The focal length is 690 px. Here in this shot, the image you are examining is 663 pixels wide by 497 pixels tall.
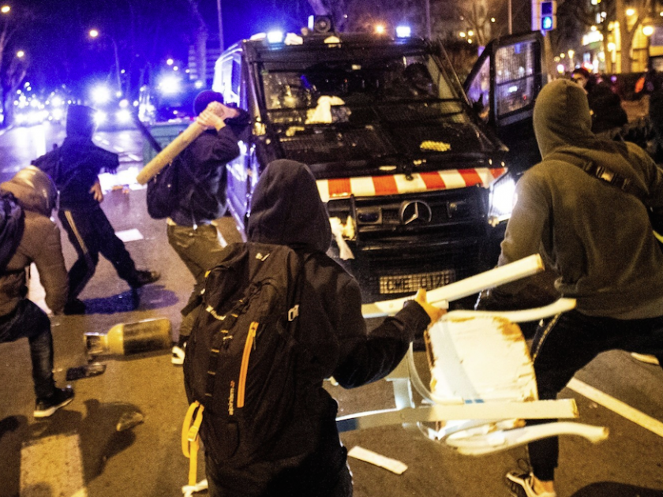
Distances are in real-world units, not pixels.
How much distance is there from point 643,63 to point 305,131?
51.1m

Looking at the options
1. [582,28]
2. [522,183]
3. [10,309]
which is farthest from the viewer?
[582,28]

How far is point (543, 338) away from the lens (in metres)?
3.06

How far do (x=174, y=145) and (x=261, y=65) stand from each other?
5.58 ft

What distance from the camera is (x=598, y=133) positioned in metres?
7.69

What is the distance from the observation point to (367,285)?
5.35 meters

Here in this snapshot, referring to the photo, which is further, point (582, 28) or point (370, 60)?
point (582, 28)

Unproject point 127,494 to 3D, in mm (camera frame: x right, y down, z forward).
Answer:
(-1060, 1281, 3664)

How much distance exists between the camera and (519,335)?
2.42 meters

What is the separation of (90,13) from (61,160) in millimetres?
57137

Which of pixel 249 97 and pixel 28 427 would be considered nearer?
pixel 28 427

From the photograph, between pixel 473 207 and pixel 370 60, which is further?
pixel 370 60

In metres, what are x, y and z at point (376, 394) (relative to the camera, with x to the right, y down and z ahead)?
(0.30, 0.97, 4.57)

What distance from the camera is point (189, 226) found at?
5.50 meters

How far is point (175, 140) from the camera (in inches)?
214

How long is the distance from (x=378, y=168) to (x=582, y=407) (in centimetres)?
239

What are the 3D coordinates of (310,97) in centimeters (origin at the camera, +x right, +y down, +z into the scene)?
(-19, -141, 649)

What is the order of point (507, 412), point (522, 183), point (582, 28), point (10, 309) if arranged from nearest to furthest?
point (507, 412)
point (522, 183)
point (10, 309)
point (582, 28)

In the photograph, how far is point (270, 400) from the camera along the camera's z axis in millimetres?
1981

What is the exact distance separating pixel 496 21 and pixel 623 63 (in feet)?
47.8

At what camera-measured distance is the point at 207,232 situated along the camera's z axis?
217 inches

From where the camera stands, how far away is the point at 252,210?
2232 millimetres

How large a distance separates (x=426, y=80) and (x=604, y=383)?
11.6ft
